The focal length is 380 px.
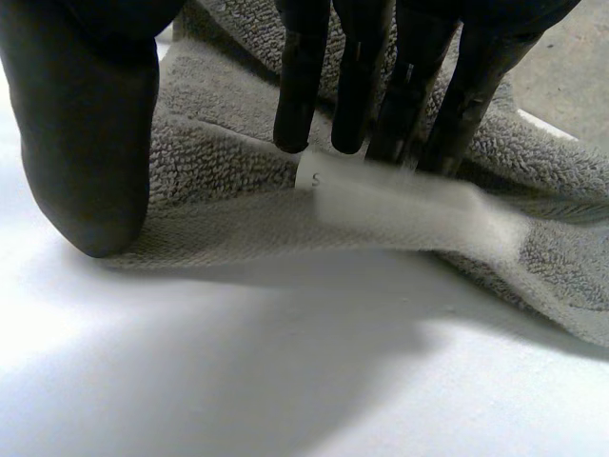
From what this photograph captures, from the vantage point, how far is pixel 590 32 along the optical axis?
1.815 ft

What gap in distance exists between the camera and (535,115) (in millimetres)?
623

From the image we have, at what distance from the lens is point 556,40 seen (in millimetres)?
587

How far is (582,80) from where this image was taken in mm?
566

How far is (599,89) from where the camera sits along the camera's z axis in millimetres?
551
